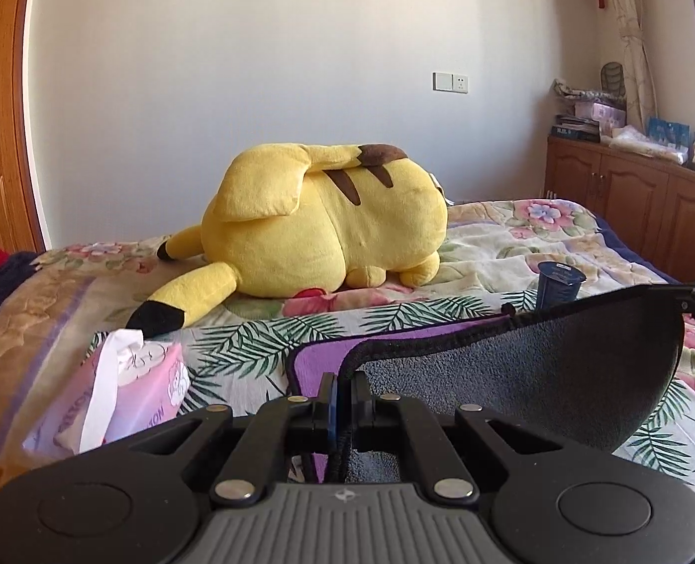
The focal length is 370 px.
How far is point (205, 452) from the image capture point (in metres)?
0.07

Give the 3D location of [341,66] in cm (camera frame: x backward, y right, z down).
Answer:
(-123.9, -2.4, -82.3)

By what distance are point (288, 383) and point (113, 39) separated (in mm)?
1501

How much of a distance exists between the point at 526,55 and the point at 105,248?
5.788 ft

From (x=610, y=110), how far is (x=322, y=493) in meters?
1.81

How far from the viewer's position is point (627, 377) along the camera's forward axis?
0.17m

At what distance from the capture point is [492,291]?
0.52 m

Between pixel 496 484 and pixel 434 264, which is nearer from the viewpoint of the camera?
pixel 496 484

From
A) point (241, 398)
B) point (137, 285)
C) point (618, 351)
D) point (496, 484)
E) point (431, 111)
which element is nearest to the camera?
point (496, 484)

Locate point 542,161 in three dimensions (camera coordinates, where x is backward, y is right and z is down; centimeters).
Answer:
(-154.7, 94.1, -59.0)

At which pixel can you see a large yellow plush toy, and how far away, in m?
(324, 219), 0.490 m

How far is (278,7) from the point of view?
1.09 m

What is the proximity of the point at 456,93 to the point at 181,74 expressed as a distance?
1096 millimetres

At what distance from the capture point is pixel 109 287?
1.639ft

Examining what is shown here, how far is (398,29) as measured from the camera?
120.6 centimetres

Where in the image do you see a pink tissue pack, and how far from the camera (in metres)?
(130, 388), 0.223 metres

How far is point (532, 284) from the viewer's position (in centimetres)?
54.0

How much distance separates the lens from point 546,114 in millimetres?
1446

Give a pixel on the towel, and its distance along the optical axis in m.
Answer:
[533,373], 0.176 m

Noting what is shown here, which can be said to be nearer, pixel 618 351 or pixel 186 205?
pixel 618 351

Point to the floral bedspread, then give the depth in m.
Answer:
(518, 239), 0.716 m
